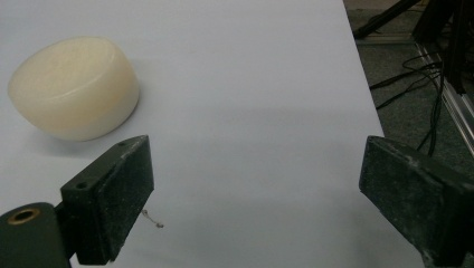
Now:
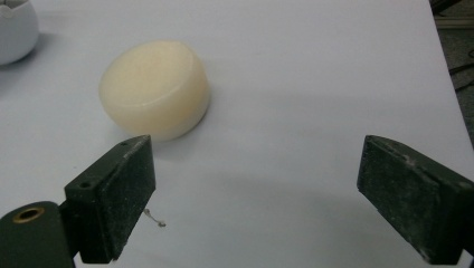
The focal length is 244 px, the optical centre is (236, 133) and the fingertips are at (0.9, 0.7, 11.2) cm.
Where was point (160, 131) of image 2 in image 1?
[81, 127]
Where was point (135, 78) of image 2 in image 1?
[51, 73]
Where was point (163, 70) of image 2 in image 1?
[82, 64]
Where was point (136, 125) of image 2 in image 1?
[53, 122]
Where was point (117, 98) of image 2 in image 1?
[30, 93]
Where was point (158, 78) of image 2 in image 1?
[76, 71]
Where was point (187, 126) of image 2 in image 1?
[113, 123]
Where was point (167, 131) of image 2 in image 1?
[89, 127]
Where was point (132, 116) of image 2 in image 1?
[46, 111]
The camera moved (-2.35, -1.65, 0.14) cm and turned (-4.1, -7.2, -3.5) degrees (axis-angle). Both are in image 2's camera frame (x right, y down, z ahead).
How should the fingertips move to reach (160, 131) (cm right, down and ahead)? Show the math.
Same point in image 1: (81, 127)
Lens distortion: small
Corrected for the turn = (81, 127) rotated by (4.1, 7.2, 3.5) degrees = (121, 102)
Disparity in x = 121 - 160 = -39 px
Pixels from centre = 121 - 236 = -115 px
Depth = (focal length * move right - pixels from centre * move ahead) / disparity = (244 * (-2.35) - (-115) * 0.14) / (-39) = (-573.4 - (-16.1)) / (-39) = -557.3 / (-39) = 14.3 cm
Right of the camera = (x - centre x) * depth / focal length = (160 - 236) * 14.3 / 244 = -4.5 cm
Down from the camera = (y - centre y) * depth / focal length = (131 - 133) * 14.3 / 244 = -0.1 cm
From the fingertips = (right, down, depth) - fingertips = (-4.5, -0.1, 14.3) - (0.9, 0.7, 11.2) = (-5.4, -0.8, 3.1) cm
Between the fingers? no
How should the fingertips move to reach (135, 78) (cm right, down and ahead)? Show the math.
Same point in image 1: (51, 73)
Lens distortion: small
Corrected for the turn = (51, 73) rotated by (4.1, 7.2, 3.5) degrees = (96, 50)
Disparity in x = 96 - 135 = -39 px
Pixels from centre = 96 - 236 = -140 px
Depth = (focal length * move right - pixels from centre * move ahead) / disparity = (244 * (-2.35) - (-140) * 0.14) / (-39) = (-573.4 - (-19.6)) / (-39) = -553.8 / (-39) = 14.2 cm
Right of the camera = (x - centre x) * depth / focal length = (135 - 236) * 14.2 / 244 = -5.9 cm
Down from the camera = (y - centre y) * depth / focal length = (78 - 133) * 14.2 / 244 = -3.2 cm
From the fingertips = (right, down, depth) - fingertips = (-5.9, -3.2, 14.2) - (0.9, 0.7, 11.2) = (-6.8, -3.9, 3.0) cm
Between the fingers? no
